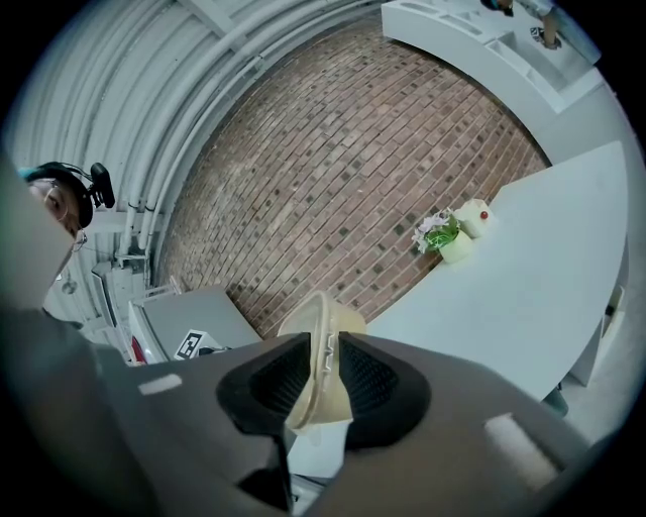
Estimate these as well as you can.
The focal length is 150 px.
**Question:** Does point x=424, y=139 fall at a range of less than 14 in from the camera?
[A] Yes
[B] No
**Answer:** [B] No

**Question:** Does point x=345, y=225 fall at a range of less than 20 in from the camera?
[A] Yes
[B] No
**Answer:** [B] No

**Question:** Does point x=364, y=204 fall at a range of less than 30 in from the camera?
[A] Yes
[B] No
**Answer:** [A] Yes

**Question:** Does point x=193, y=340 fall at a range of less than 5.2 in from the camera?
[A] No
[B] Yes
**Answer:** [A] No

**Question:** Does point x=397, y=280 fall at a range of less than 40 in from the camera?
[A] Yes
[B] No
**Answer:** [A] Yes

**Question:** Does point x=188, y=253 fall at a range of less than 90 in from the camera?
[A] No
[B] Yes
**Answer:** [B] Yes

